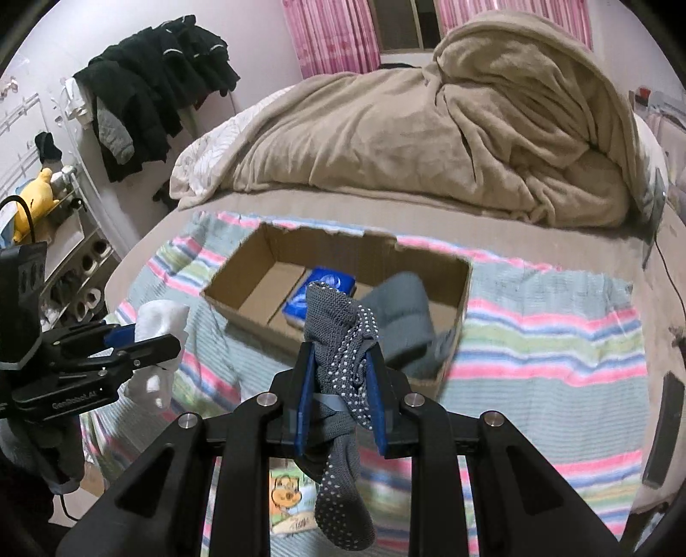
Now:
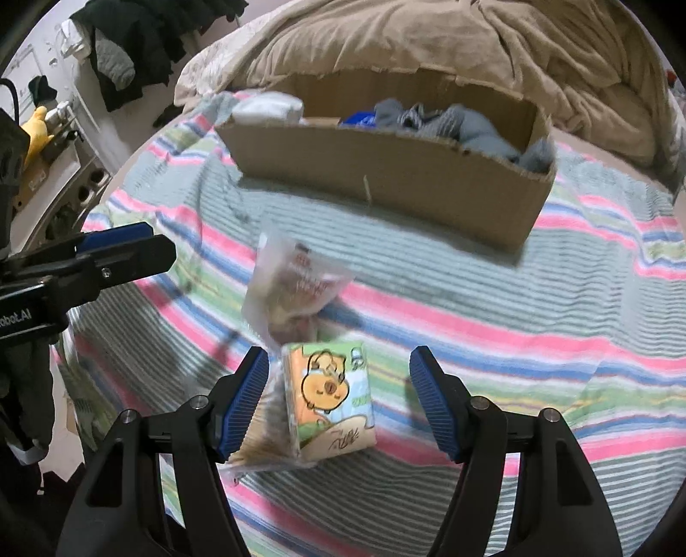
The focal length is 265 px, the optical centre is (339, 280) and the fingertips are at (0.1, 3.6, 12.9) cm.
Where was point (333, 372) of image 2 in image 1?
[291, 487]
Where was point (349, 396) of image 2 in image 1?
[301, 500]
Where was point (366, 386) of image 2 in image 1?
[313, 494]
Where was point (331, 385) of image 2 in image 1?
[290, 494]
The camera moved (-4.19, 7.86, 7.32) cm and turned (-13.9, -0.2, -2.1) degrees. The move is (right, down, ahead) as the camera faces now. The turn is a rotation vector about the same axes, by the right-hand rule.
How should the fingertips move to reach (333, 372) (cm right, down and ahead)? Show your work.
Match in image 1: (291, 487)
Lens distortion: too large to triangulate
Depth by eye: about 13.0 cm
Right of the camera: about -0.3 cm
Down from the camera: about 4.8 cm
Offset = (right, down, depth) - fingertips = (-0.3, 4.8, 13.0) - (0.1, 3.6, 12.9) = (-0.4, 1.2, 0.1) cm
Between the fingers? maybe
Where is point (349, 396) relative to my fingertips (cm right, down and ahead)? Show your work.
Match in image 1: (301, 500)
Lens distortion: too large to triangulate
Depth by eye: about 12.5 cm
Right of the camera: about 0.5 cm
Down from the camera: about 5.9 cm
Offset = (right, down, depth) - fingertips = (0.5, 5.9, 12.5) - (0.1, 3.6, 12.9) = (0.4, 2.3, -0.4) cm
Between the fingers? no
